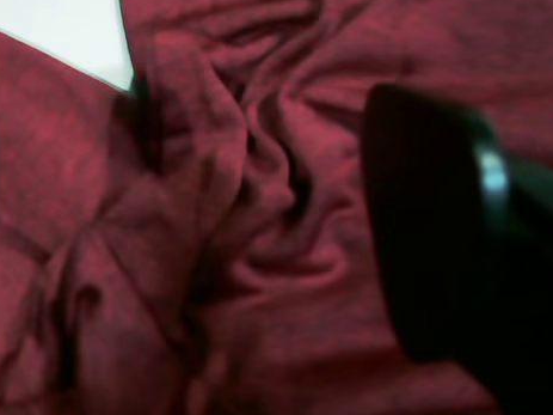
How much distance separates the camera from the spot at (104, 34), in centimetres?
about 18 centimetres
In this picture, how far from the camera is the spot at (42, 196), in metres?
about 0.18 metres
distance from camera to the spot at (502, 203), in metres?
about 0.08 metres
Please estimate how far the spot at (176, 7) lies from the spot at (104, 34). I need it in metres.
about 0.02 metres
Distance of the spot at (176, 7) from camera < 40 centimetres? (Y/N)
Y
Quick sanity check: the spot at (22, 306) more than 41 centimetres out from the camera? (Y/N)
N
